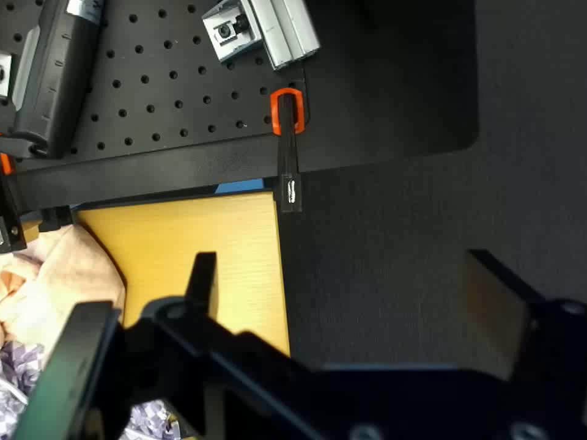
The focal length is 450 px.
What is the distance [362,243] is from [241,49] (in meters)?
1.039

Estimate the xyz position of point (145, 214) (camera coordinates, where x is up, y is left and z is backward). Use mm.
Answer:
(7, 177, -527)

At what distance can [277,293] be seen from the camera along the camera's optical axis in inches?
22.17

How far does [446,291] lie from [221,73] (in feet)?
3.938

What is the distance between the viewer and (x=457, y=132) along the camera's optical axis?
0.410 m

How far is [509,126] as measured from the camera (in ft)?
4.267

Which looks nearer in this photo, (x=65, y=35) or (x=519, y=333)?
(x=519, y=333)

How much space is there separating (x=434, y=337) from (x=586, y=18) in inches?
38.65

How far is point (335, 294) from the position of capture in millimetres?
1381

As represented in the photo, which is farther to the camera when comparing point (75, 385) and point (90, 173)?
point (90, 173)

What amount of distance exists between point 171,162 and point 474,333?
129.6cm

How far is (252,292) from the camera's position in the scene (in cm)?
55.9

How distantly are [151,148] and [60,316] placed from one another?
9.59 inches

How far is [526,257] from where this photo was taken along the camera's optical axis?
1394 millimetres

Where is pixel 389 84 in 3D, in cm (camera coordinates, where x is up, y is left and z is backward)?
(11.8, -8.2, -39.5)

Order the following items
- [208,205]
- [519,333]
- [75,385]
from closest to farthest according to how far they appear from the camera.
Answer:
1. [75,385]
2. [519,333]
3. [208,205]

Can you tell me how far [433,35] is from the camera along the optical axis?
388 millimetres

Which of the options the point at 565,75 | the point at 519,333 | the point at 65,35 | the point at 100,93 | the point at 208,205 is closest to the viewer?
the point at 519,333

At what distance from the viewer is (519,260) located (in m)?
1.394

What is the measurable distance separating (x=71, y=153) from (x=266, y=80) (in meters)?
0.188

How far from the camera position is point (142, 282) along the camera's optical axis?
54.3cm

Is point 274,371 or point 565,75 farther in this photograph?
point 565,75

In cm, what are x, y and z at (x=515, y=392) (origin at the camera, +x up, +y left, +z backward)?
(-3.0, -3.8, -8.1)
